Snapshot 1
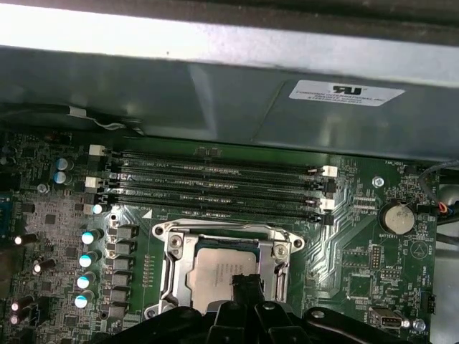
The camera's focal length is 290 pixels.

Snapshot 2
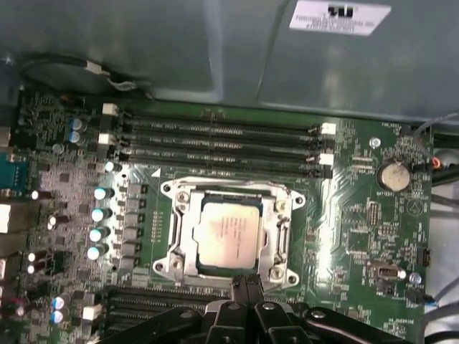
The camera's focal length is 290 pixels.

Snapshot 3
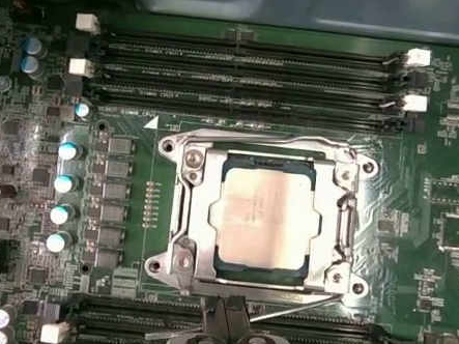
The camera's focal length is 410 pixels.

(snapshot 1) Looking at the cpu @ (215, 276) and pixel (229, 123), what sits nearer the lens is pixel (229, 123).
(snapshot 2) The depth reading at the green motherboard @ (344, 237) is 20.2 centimetres.
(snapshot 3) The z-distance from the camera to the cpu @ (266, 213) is 18.6 centimetres.
